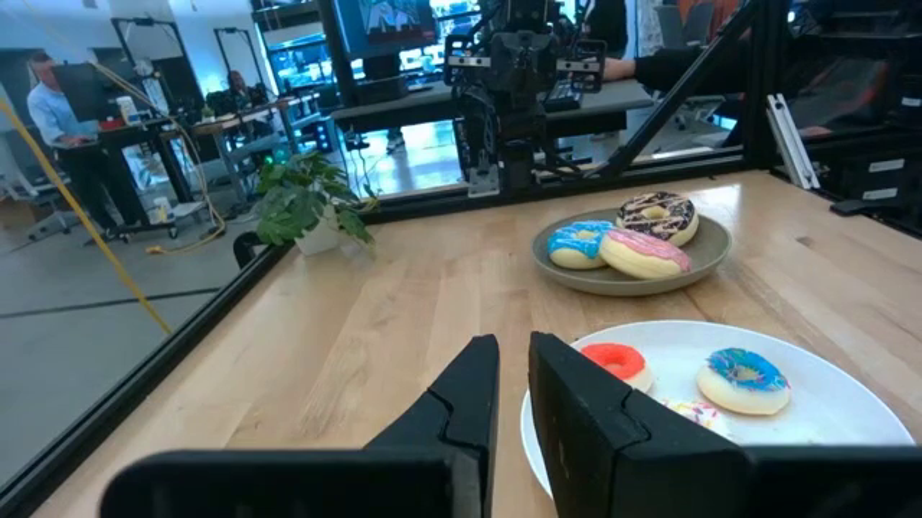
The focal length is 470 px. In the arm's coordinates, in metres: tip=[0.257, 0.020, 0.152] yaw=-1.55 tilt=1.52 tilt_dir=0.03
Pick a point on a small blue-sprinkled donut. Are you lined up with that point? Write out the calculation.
Small blue-sprinkled donut: at (744, 383)
Going straight down, the gripper lands: below the picture
Gap right in the picture: about 0.146 m
Gap up in the picture: about 0.154 m
Picture right, in the arm's axes = (cos(yaw), sin(yaw)) = (cos(-1.55), sin(-1.55)) = (0.021, -1.000)
Picture up, in the arm's axes = (-sin(yaw), cos(yaw)) = (1.000, 0.021)
Move = gap right * picture right + gap up * picture up = 0.146 * (0.021, -1.000) + 0.154 * (1.000, 0.021) = (0.157, -0.143) m
New position = tip + move = (0.257, 0.020) + (0.157, -0.143) = (0.414, -0.123) m
Distance to move = sqrt(0.157^2 + (-0.143)^2) = 0.212 m
Lined up (within 0.02 m)? 0.212 >= 0.02, so no
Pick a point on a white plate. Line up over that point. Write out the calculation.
White plate: at (837, 415)
Going straight down, the gripper lands: below the picture
Gap right in the picture: about 0.190 m
Gap up in the picture: about 0.130 m
Picture right, in the arm's axes = (cos(yaw), sin(yaw)) = (cos(-1.55), sin(-1.55)) = (0.021, -1.000)
Picture up, in the arm's axes = (-sin(yaw), cos(yaw)) = (1.000, 0.021)
Move = gap right * picture right + gap up * picture up = 0.190 * (0.021, -1.000) + 0.130 * (1.000, 0.021) = (0.134, -0.187) m
New position = tip + move = (0.257, 0.020) + (0.134, -0.187) = (0.391, -0.167) m
Distance to move = sqrt(0.134^2 + (-0.187)^2) = 0.230 m
Lined up to begin with (within 0.02 m)? 0.230 >= 0.02, so no
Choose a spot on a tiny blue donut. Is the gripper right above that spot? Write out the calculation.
Tiny blue donut: at (574, 242)
Going straight down, the gripper lands: below the picture
Gap right in the picture: about 0.084 m
Gap up in the picture: about 0.375 m
Picture right, in the arm's axes = (cos(yaw), sin(yaw)) = (cos(-1.55), sin(-1.55)) = (0.021, -1.000)
Picture up, in the arm's axes = (-sin(yaw), cos(yaw)) = (1.000, 0.021)
Move = gap right * picture right + gap up * picture up = 0.084 * (0.021, -1.000) + 0.375 * (1.000, 0.021) = (0.377, -0.076) m
New position = tip + move = (0.257, 0.020) + (0.377, -0.076) = (0.634, -0.056) m
Distance to move = sqrt(0.377^2 + (-0.076)^2) = 0.385 m
Lined up (within 0.02 m)? 0.385 >= 0.02, so no
